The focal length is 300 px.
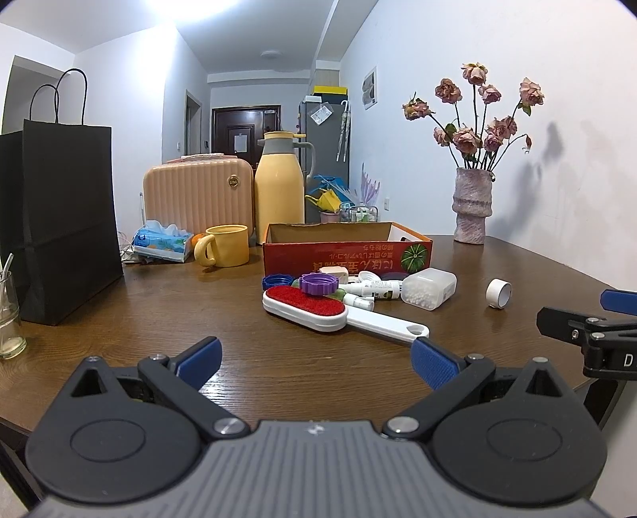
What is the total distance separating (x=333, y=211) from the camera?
9.591 feet

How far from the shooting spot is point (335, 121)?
10.215 feet

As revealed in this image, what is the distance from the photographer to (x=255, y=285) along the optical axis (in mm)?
525

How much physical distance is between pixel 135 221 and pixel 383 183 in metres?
2.47

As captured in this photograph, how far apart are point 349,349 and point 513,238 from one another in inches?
35.49

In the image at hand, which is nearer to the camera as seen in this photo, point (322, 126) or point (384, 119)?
point (384, 119)

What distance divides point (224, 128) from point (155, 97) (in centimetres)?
226.6

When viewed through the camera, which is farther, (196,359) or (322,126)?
(322,126)

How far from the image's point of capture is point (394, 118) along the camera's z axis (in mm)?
1915

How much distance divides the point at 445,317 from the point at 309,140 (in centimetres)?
313.4

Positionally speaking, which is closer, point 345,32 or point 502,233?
point 502,233

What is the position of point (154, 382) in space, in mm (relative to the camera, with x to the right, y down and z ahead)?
(-48, 34, 73)

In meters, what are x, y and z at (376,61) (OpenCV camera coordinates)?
(0.512, -1.756, 2.085)

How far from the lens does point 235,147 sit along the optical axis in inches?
181.86

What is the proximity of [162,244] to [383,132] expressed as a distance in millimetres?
2038

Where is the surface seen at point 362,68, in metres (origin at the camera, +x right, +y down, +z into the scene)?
(0.449, -1.977, 2.484)

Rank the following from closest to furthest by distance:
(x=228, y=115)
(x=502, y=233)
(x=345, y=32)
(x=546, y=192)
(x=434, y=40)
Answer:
(x=546, y=192) < (x=502, y=233) < (x=434, y=40) < (x=345, y=32) < (x=228, y=115)

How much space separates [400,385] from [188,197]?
68.3 centimetres

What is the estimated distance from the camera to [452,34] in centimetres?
101.0

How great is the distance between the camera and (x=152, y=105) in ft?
7.70

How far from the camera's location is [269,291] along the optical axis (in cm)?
42.3

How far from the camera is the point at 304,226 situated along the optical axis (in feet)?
2.44

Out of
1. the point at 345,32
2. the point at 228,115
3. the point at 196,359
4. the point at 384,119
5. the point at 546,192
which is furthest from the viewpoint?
the point at 228,115
